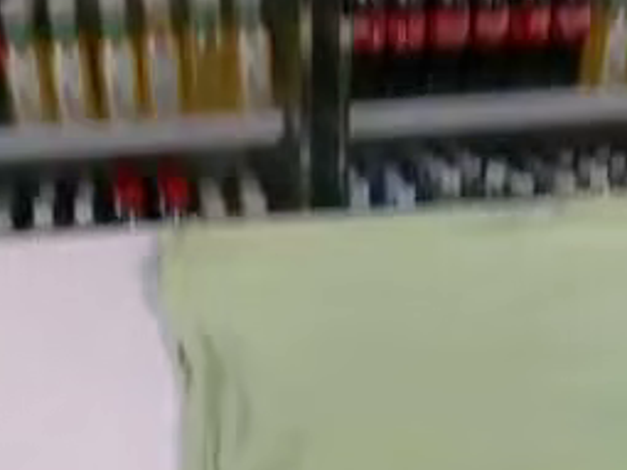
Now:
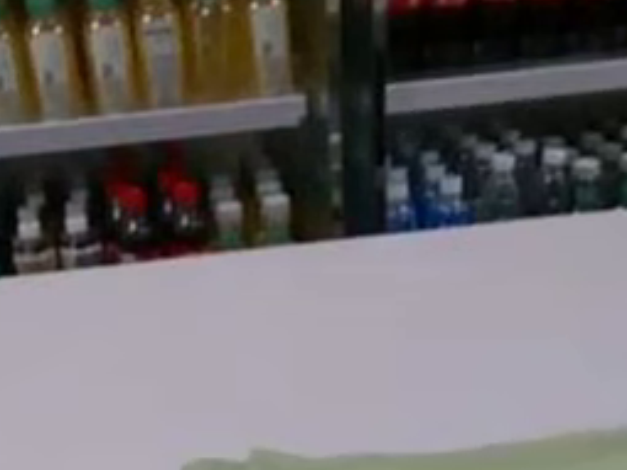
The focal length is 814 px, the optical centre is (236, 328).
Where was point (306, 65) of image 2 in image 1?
[283, 88]
